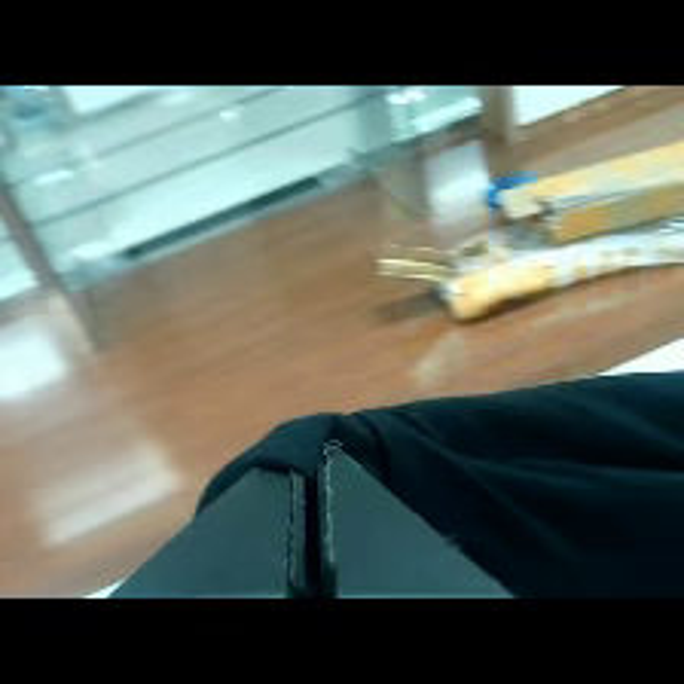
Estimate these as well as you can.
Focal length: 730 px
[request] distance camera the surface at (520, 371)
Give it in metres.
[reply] 1.026 metres
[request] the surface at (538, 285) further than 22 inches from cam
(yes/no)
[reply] yes
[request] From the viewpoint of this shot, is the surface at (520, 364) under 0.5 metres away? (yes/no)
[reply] no
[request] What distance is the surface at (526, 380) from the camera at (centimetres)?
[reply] 100.5 centimetres
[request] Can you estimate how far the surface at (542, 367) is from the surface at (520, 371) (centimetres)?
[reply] 2.9 centimetres
